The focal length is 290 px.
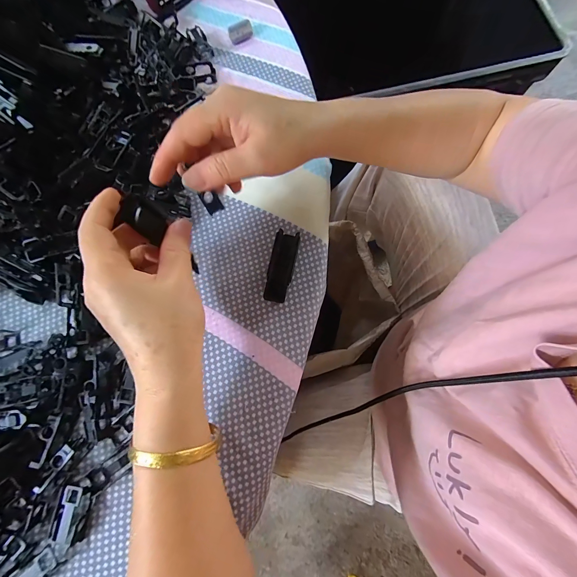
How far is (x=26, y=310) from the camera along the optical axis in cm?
26.0

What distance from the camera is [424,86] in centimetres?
52.6

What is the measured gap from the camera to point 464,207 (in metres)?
0.363

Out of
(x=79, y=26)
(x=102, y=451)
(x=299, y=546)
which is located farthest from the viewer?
(x=299, y=546)

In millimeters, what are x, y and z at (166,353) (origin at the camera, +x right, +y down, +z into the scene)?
(-69, 37, 164)

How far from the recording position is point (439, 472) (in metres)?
0.211

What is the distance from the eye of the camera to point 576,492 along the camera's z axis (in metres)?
0.142

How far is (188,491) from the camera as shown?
0.552 ft

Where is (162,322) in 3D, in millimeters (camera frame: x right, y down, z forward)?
(-72, 19, 164)

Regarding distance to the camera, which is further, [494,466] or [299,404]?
[299,404]

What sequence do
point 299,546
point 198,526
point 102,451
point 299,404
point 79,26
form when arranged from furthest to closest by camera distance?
point 299,546 > point 299,404 > point 79,26 > point 102,451 > point 198,526

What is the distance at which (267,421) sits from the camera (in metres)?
0.233

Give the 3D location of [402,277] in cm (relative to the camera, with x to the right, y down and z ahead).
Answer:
(18.3, -1.8, 46.0)

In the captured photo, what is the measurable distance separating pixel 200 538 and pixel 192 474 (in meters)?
0.039

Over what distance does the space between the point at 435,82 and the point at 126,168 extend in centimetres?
56.3

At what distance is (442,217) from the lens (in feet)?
1.222

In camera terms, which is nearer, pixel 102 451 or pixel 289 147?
pixel 289 147

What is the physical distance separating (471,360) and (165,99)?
377 millimetres

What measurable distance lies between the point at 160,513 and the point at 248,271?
17.8 cm

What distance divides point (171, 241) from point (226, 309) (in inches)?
3.23

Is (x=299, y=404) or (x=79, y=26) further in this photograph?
(x=299, y=404)

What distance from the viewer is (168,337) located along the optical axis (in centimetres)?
16.3

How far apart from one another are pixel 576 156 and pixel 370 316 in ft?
1.274
